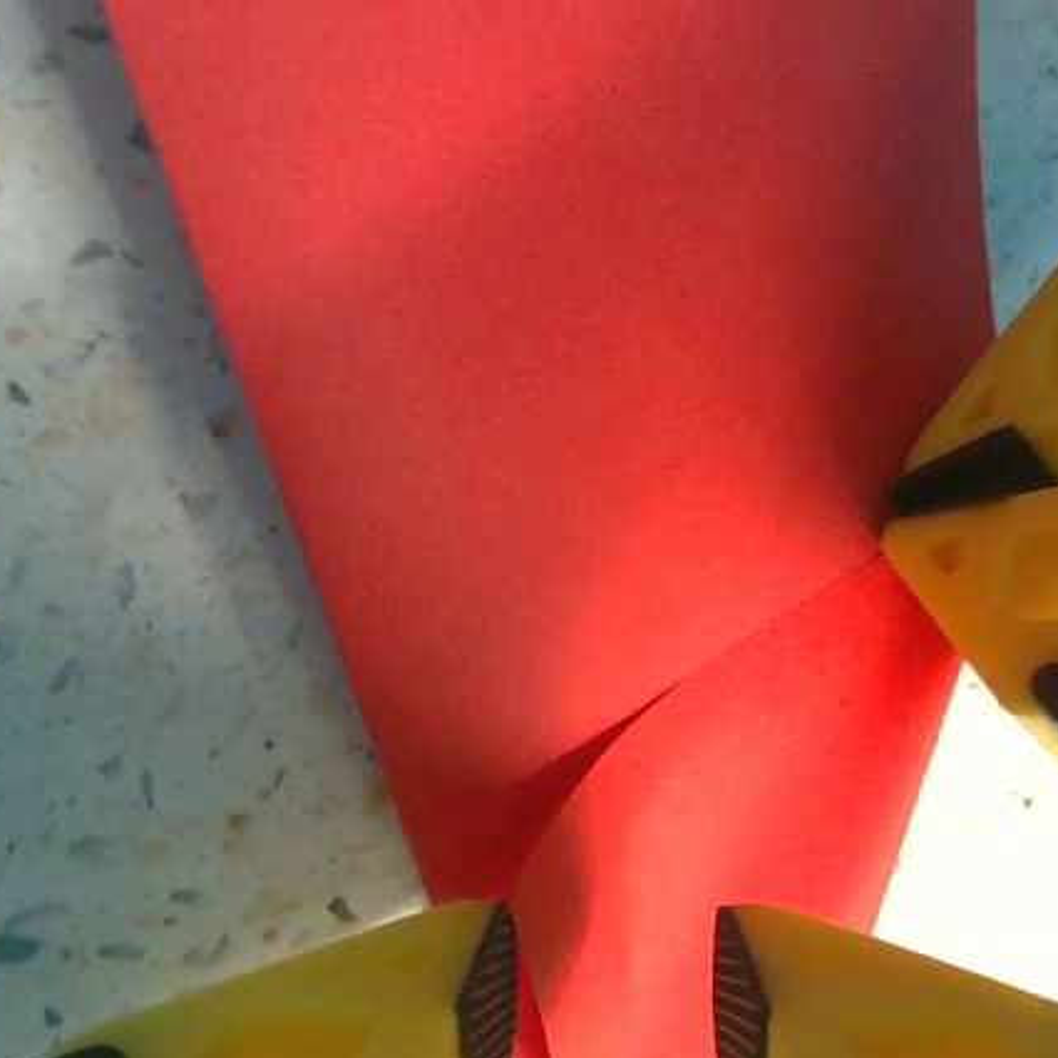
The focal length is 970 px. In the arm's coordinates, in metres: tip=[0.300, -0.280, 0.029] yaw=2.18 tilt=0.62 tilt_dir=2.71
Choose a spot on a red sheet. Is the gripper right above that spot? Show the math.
Red sheet: pixel (597, 291)
Where the gripper would land: (538, 883)
Error right in the picture: about 0.007 m
Error up in the picture: about 0.063 m
Picture right, in the arm's axes = (cos(yaw), sin(yaw)) = (cos(2.18), sin(2.18)) = (-0.572, 0.820)
Picture up, in the arm's axes = (-sin(yaw), cos(yaw)) = (-0.820, -0.572)
Move = error right * picture right + error up * picture up = 0.007 * (-0.572, 0.820) + 0.063 * (-0.820, -0.572) = (-0.056, -0.030) m
New position = tip + move = (0.300, -0.280) + (-0.056, -0.030) = (0.244, -0.310) m
Distance to move = sqrt((-0.056)^2 + (-0.030)^2) = 0.064 m
Lined up (within 0.02 m)? 0.064 >= 0.02, so no
